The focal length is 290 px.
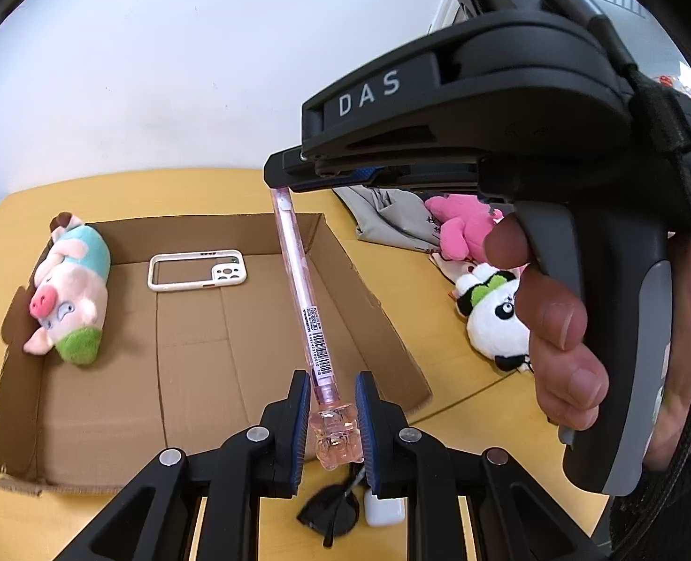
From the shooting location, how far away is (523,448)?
33.8cm

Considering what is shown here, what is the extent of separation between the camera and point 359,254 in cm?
59.7

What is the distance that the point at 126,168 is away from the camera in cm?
60.8

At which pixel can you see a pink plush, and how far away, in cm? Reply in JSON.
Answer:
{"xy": [466, 229], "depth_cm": 60.5}

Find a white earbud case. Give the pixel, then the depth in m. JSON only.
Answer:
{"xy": [384, 510], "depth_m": 0.218}

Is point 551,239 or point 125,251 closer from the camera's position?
point 551,239

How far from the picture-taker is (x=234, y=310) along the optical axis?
37.0 centimetres

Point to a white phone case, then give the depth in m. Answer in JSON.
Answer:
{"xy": [196, 271], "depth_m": 0.400}

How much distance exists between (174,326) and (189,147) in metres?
0.611

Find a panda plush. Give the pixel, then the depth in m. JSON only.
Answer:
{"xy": [495, 318], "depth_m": 0.436}

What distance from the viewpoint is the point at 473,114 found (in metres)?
0.046

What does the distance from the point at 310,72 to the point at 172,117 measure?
1.324ft

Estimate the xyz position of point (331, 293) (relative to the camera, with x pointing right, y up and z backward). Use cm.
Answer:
(-2.3, -2.1, -45.6)

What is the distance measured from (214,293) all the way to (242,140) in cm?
57.4

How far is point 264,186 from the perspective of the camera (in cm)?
72.9

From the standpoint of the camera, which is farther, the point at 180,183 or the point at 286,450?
the point at 180,183

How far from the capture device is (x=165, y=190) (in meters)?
0.585

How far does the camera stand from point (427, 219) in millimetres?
778

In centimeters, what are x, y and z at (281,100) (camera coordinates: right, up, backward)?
(-17.4, 52.4, -70.4)

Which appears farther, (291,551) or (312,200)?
(312,200)

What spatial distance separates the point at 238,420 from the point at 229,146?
29.71 inches

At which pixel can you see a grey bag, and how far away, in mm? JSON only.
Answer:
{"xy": [391, 219], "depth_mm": 685}

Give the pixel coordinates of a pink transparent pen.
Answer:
[302,299]
